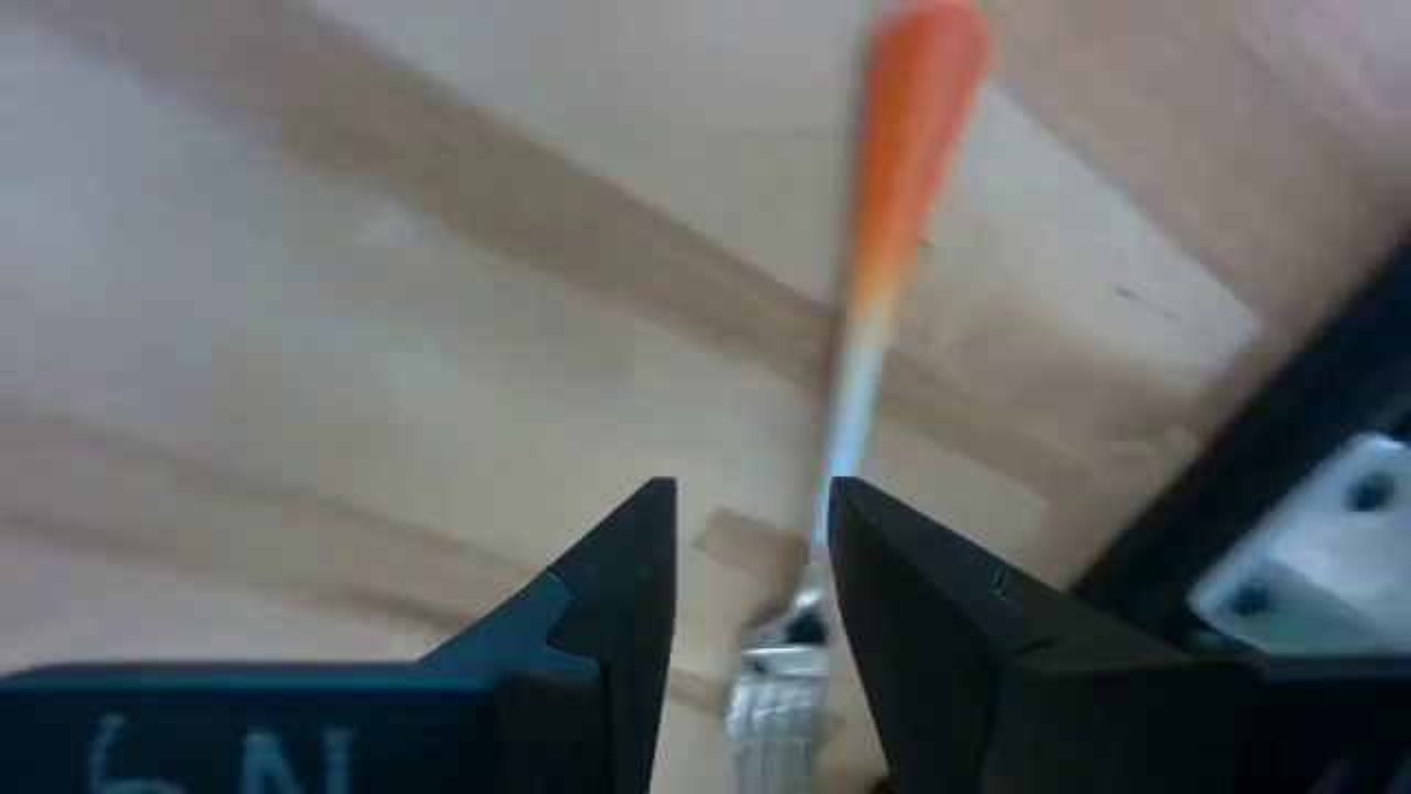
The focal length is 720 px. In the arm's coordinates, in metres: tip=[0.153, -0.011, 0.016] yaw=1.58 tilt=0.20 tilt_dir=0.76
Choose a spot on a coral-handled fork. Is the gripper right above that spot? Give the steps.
Coral-handled fork: pixel (865, 312)
Where the gripper would land: (735, 408)
Offset right in the picture ~ 0.023 m
Offset up in the picture ~ 0.018 m
Picture right, in the arm's axes = (cos(yaw), sin(yaw)) = (cos(1.58), sin(1.58)) = (-0.009, 1.000)
Picture up, in the arm's axes = (-sin(yaw), cos(yaw)) = (-1.000, -0.009)
Move = offset right * picture right + offset up * picture up = 0.023 * (-0.009, 1.000) + 0.018 * (-1.000, -0.009) = (-0.018, 0.023) m
Target = tip + move = (0.153, -0.011) + (-0.018, 0.023) = (0.135, 0.012) m
Distance to move = sqrt((-0.018)**2 + 0.023**2) = 0.029 m
Lined up (within 0.02 m)? 0.029 >= 0.02, so no
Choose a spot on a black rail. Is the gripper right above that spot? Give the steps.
Black rail: pixel (1273, 437)
Where the gripper would land: (735, 408)
Offset right in the picture ~ 0.120 m
Offset up in the picture ~ -0.015 m
Picture right, in the arm's axes = (cos(yaw), sin(yaw)) = (cos(1.58), sin(1.58)) = (-0.009, 1.000)
Picture up, in the arm's axes = (-sin(yaw), cos(yaw)) = (-1.000, -0.009)
Move = offset right * picture right + offset up * picture up = 0.120 * (-0.009, 1.000) + (-0.015) * (-1.000, -0.009) = (0.014, 0.120) m
Target = tip + move = (0.153, -0.011) + (0.014, 0.120) = (0.167, 0.109) m
Distance to move = sqrt(0.014**2 + 0.120**2) = 0.121 m
Lined up (within 0.02 m)? 0.121 >= 0.02, so no
